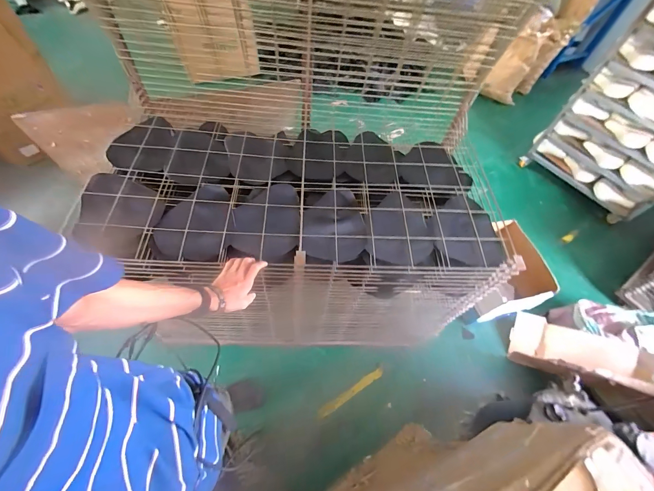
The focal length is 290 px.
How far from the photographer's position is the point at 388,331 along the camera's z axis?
4.012 ft

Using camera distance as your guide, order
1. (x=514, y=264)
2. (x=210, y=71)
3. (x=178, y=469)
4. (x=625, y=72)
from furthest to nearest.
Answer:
(x=625, y=72), (x=210, y=71), (x=514, y=264), (x=178, y=469)

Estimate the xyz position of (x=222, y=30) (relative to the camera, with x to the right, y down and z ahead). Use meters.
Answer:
(-0.309, -0.636, 0.865)

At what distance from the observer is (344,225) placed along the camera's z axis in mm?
847

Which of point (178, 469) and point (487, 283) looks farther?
point (487, 283)

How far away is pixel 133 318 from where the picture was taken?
1.481 ft

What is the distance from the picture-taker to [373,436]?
51.42 inches

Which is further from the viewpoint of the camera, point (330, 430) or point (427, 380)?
point (427, 380)

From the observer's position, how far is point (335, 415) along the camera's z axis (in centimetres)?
137.9

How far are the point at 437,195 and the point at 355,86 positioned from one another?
0.500 metres

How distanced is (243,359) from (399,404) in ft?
2.605

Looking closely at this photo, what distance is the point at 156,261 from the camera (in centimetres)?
72.8

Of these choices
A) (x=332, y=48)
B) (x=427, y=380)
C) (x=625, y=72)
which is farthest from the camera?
(x=625, y=72)

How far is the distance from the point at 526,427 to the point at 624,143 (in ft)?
7.264

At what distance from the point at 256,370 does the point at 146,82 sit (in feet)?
4.290

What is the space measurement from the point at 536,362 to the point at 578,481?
86.2cm

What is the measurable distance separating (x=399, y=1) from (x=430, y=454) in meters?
1.641

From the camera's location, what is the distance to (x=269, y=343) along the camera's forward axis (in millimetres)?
1351

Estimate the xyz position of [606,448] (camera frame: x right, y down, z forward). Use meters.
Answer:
(0.633, 0.459, 0.658)

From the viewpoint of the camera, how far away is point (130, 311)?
0.446 m

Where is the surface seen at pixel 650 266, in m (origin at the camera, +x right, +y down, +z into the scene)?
(2.051, 0.133, 1.843)

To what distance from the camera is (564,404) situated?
1.042 meters

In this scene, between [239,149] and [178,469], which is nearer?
[178,469]
